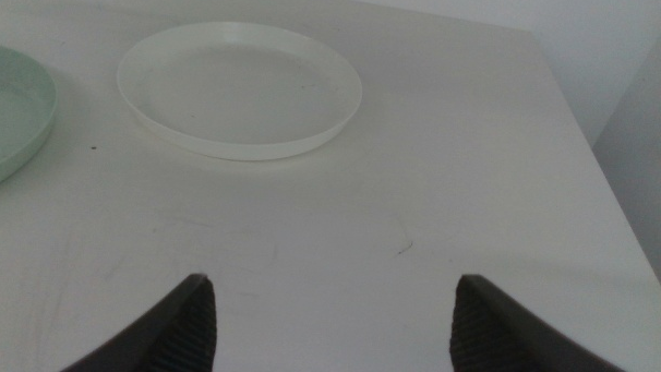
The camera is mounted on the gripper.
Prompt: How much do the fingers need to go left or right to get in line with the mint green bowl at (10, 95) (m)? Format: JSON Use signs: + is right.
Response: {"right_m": -0.226}

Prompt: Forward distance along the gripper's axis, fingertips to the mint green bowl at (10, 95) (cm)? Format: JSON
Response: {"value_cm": 25.5}

